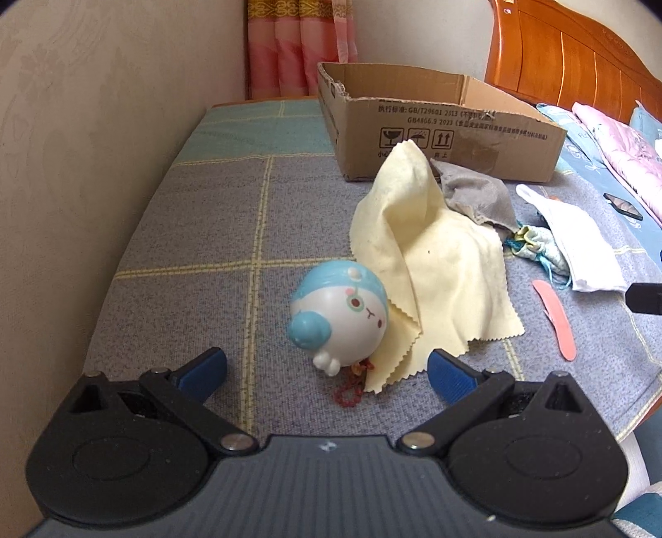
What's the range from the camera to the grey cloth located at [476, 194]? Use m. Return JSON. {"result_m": 0.204}
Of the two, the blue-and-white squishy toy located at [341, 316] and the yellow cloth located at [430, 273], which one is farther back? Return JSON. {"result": "yellow cloth"}
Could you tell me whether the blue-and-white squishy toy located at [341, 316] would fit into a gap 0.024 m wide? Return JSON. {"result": false}
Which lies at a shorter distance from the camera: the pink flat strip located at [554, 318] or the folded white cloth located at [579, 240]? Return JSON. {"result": "pink flat strip"}
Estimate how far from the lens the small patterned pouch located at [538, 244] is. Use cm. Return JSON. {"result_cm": 18.9}
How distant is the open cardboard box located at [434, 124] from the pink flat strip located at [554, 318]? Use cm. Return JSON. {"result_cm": 17.9}
